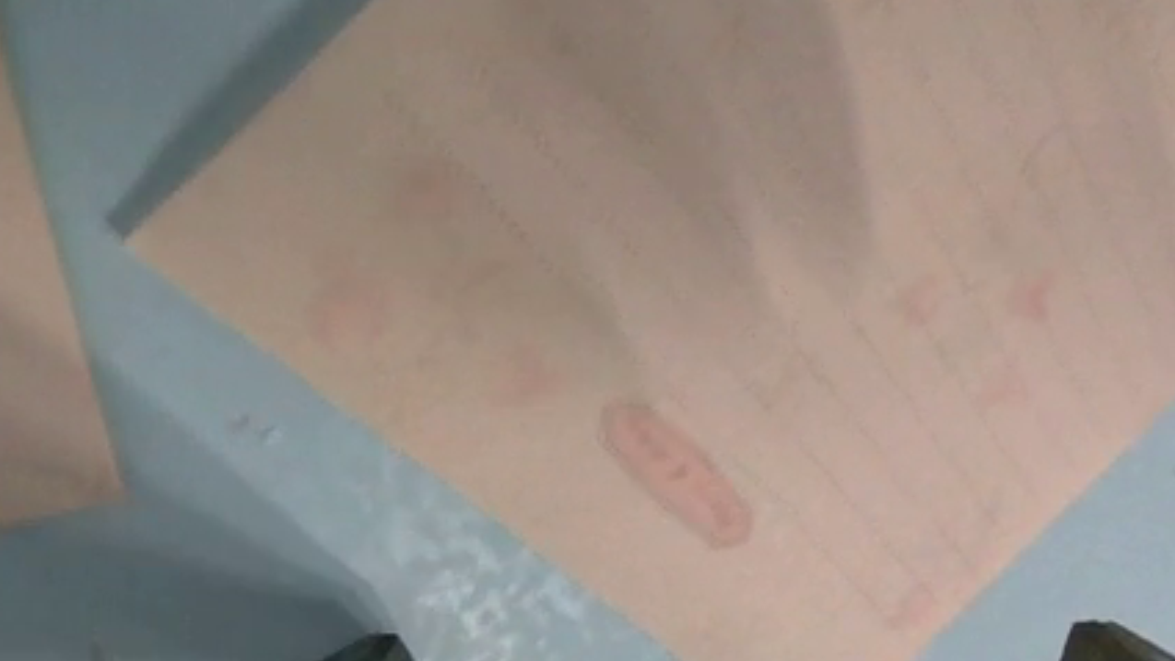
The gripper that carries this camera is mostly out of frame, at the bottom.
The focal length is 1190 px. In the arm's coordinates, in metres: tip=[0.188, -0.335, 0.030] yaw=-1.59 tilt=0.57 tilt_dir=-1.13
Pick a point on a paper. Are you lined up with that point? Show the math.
Paper: at (816, 153)
Spot straight below the gripper: (646, 554)
Error right in the picture ≈ 0.025 m
Error up in the picture ≈ 0.052 m
Picture right, in the arm's axes = (cos(yaw), sin(yaw)) = (cos(-1.59), sin(-1.59)) = (-0.019, -1.000)
Picture up, in the arm's axes = (-sin(yaw), cos(yaw)) = (1.000, -0.019)
Move = error right × picture right + error up × picture up = 0.025 × (-0.019, -1.000) + 0.052 × (1.000, -0.019) = (0.052, -0.026) m
Target = tip + move = (0.188, -0.335) + (0.052, -0.026) = (0.240, -0.361) m
Length of the move = √(0.052² + (-0.026)²) = 0.058 m
Lined up (within 0.02 m)? 0.058 ≥ 0.02, so no
